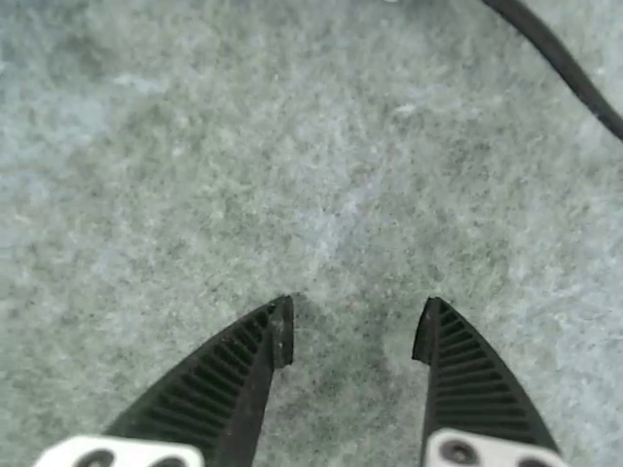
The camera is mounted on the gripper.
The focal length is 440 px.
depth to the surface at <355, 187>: 121 mm
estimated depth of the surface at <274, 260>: 120 mm
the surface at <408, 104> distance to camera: 119 mm
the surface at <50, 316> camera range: 109 mm
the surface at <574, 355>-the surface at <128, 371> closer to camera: the surface at <128, 371>
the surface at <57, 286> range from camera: 108 mm
